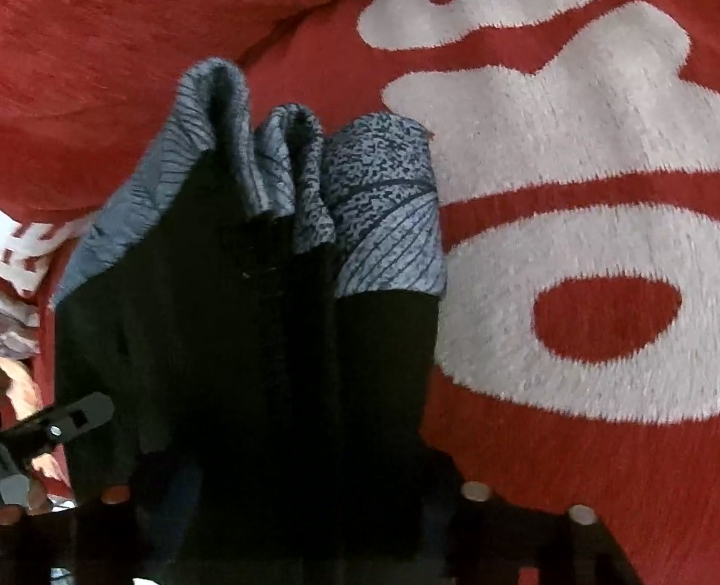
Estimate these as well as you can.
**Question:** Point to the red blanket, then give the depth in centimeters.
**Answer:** column 617, row 207, 9.3 cm

